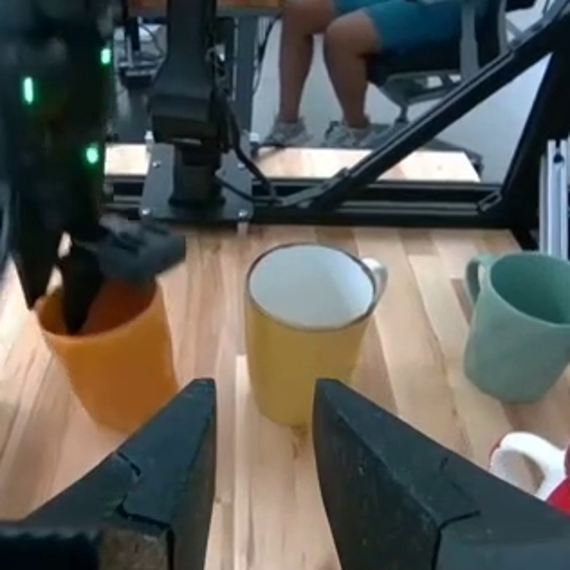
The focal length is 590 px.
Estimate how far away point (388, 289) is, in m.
0.594
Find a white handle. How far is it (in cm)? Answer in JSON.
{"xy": [522, 444], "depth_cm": 35.3}
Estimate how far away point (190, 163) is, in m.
0.636
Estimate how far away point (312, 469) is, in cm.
43.8
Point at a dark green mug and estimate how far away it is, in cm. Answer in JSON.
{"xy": [536, 296], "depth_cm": 48.1}
